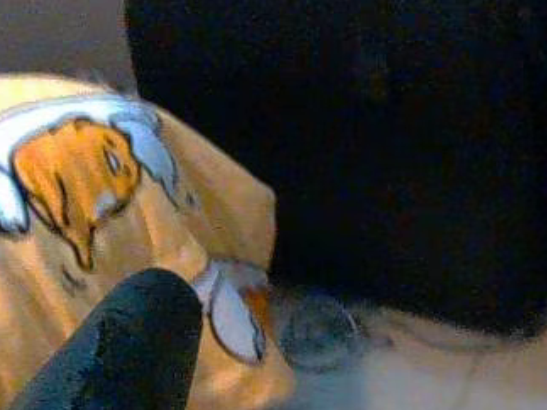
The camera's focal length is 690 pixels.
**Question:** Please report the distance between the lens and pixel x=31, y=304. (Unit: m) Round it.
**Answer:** 0.60 meters

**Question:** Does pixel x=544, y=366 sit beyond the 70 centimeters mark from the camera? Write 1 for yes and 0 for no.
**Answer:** 1

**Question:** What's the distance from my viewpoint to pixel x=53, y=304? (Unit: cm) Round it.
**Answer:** 62 centimeters

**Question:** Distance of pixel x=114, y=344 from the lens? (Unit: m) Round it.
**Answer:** 0.08 meters

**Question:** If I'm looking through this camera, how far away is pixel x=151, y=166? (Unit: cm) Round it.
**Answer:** 73 centimeters

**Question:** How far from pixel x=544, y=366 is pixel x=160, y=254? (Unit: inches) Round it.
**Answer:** 24 inches

